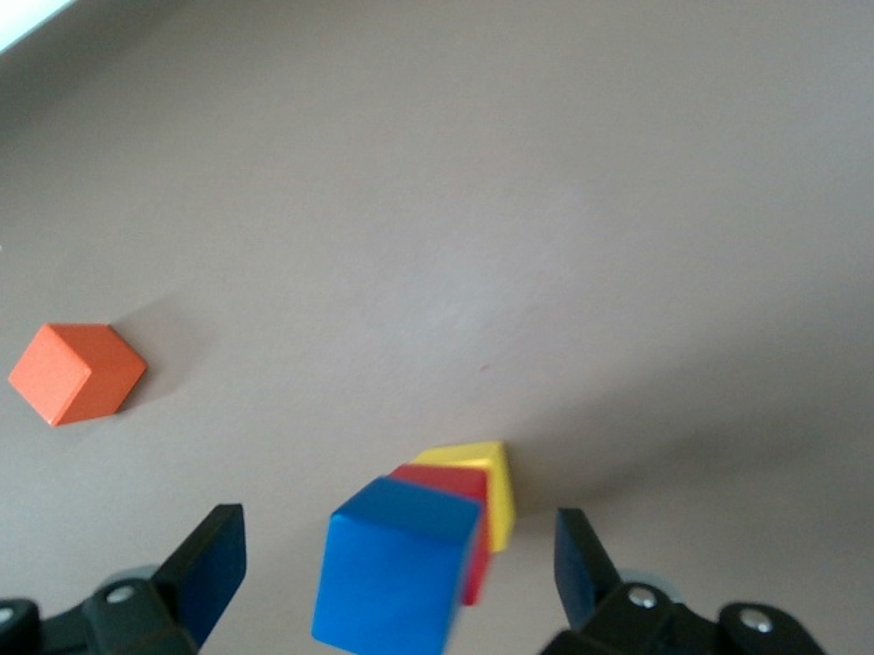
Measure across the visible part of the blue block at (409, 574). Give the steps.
Actual span: about 4.4 cm
Edges: (323, 554), (460, 587)
Span in pixels = sqrt((460 - 323)^2 + (587 - 554)^2) = 141 px
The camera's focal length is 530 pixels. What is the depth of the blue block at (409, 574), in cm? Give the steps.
Distance from the camera = focal length * actual span / span in pixels = 530 * 4.4 / 141 = 16.5 cm
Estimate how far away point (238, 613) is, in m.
0.367
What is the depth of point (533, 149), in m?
0.321
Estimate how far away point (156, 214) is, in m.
0.383
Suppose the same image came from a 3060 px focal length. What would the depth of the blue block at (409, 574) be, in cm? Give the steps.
Distance from the camera = focal length * actual span / span in pixels = 3060 * 4.4 / 141 = 95.5 cm
